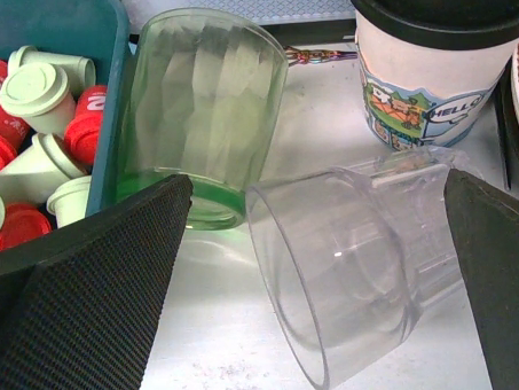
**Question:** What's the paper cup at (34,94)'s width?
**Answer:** 41 millimeters

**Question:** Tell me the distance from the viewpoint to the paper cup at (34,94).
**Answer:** 240 millimeters

